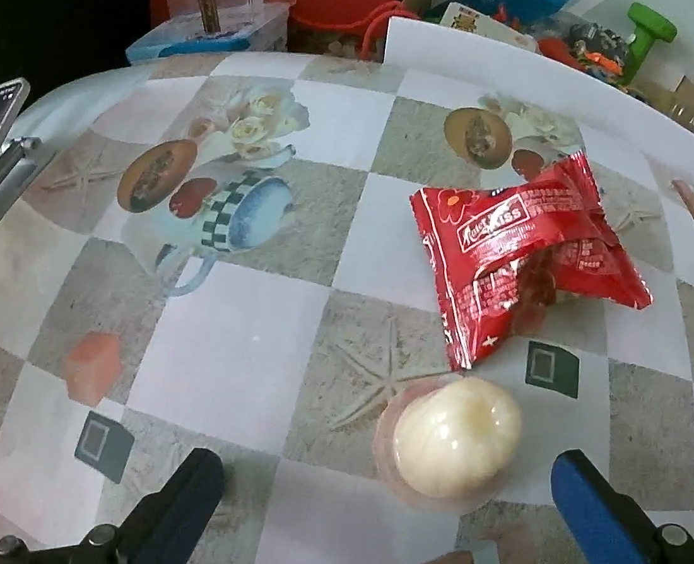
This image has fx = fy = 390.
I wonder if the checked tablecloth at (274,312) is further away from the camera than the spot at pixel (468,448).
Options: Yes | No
Yes
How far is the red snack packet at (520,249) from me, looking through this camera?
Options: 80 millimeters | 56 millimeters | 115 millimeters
115 millimeters
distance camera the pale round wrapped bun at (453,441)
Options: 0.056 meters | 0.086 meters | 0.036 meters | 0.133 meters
0.086 meters
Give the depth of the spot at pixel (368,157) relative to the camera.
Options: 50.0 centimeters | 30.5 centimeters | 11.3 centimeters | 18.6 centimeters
18.6 centimeters
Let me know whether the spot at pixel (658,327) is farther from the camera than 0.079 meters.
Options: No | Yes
Yes
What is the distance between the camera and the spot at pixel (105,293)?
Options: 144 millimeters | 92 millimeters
144 millimeters
